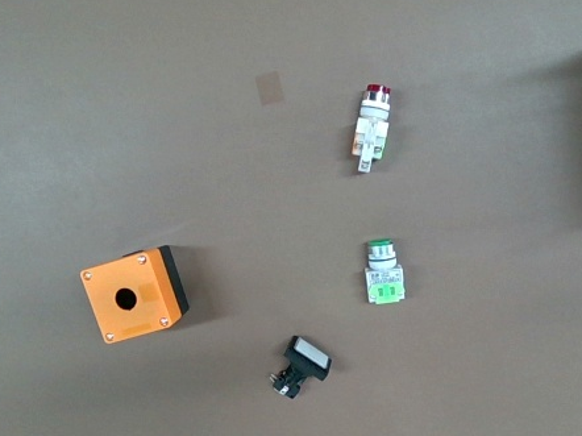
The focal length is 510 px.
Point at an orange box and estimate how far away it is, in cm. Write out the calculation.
Pixel: (137, 295)
Edge pixels: (92, 309), (181, 281)
Size in the image = √((181 - 92)² + (309 - 281)²) = 93 px
Actual size ≈ 9.1 cm
Depth = focal length × actual size / size in the image = 510 × 9.1 / 93 = 49.9 cm
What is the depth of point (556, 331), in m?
0.551
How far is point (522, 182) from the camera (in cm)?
52.5
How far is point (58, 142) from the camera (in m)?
0.530
